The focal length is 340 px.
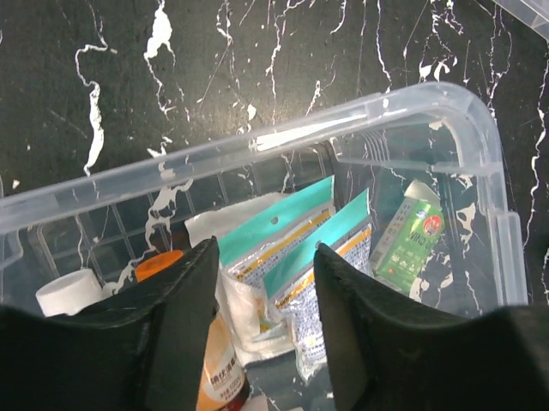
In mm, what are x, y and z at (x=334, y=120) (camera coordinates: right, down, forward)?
(19, -25, 95)

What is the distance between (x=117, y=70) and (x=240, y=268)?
0.437 feet

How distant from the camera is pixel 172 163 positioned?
8.9 centimetres

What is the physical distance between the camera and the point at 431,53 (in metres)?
0.227

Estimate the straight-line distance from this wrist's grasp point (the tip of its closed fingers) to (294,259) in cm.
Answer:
3.3

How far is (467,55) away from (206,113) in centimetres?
18.7

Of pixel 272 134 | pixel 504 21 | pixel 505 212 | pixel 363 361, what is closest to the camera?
pixel 363 361

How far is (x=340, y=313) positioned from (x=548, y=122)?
0.272 metres

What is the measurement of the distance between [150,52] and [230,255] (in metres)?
0.125

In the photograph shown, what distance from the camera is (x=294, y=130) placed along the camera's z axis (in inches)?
3.65

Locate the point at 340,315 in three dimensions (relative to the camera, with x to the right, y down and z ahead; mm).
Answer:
(20, 30, 92)

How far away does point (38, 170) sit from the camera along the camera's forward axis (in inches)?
7.50

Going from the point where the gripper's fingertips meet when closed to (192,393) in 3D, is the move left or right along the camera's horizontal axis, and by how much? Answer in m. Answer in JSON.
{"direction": "left", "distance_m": 0.022}

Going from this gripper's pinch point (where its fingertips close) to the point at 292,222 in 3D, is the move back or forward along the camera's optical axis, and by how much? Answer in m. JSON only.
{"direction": "forward", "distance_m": 0.041}

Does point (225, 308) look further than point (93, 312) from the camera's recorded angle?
Yes

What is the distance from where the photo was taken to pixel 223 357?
188mm

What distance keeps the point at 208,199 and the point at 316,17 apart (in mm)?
133

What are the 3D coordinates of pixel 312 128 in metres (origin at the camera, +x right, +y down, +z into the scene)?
(0.012, -0.022, 0.094)

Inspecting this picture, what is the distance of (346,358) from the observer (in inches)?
3.33

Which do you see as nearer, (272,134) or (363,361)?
(363,361)

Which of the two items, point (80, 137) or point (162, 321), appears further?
point (80, 137)

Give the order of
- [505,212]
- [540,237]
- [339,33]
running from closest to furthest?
[505,212] < [339,33] < [540,237]

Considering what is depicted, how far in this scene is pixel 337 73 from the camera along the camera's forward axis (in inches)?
8.52

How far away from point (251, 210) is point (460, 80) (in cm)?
17.4

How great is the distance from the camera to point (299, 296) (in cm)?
17.6

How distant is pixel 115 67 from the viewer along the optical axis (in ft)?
0.624

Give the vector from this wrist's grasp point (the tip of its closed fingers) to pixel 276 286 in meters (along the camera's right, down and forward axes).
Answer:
(0.006, 0.022, 0.024)
